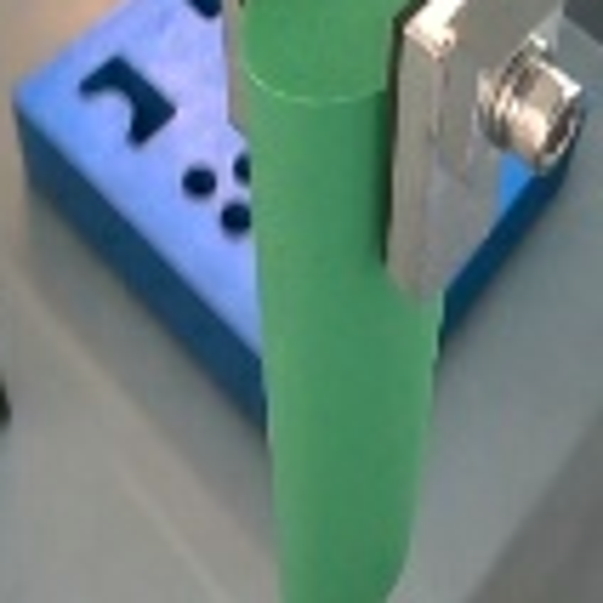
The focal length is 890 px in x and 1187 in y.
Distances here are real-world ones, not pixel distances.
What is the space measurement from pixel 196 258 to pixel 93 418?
8.1cm

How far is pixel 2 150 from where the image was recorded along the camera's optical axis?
0.526 meters

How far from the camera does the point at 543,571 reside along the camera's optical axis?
0.392m

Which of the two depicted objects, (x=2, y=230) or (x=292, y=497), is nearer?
(x=292, y=497)

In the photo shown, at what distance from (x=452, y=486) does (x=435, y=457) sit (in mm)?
14

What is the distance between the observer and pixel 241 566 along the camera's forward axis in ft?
1.363

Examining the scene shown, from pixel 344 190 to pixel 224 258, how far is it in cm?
30.1

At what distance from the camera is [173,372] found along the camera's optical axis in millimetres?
462

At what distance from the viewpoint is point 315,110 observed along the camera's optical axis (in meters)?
0.125

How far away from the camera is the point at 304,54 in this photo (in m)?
0.127

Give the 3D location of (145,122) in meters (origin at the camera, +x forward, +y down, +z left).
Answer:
(0.505, -0.076, 0.088)

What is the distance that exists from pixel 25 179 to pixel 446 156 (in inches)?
17.12

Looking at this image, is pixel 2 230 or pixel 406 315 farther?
pixel 2 230

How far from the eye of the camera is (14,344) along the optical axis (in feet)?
1.522

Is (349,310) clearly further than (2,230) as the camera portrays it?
No

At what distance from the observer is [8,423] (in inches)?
17.39

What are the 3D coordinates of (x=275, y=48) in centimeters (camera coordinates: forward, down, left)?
(12.9, -2.7, 0.4)

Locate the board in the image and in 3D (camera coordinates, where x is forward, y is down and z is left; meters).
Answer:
[207, 207], at (0.447, -0.035, 0.047)
